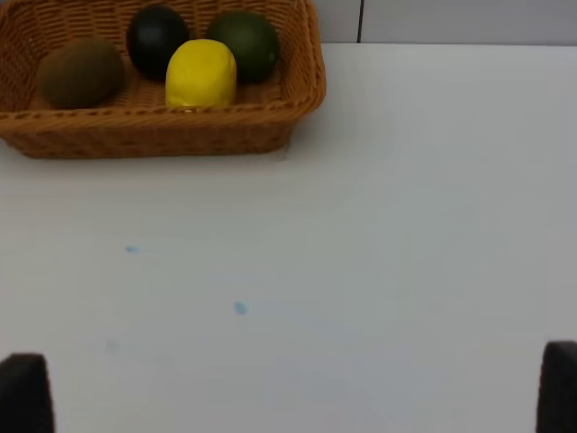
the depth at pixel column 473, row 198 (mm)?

513 mm, roughly.

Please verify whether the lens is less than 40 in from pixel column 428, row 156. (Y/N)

Y

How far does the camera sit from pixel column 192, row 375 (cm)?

40.2 cm from the camera.

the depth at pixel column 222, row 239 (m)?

I'd say 0.481 m.

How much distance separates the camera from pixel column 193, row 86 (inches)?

The depth is 20.2 in.

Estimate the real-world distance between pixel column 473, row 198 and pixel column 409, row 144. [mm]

~79 mm

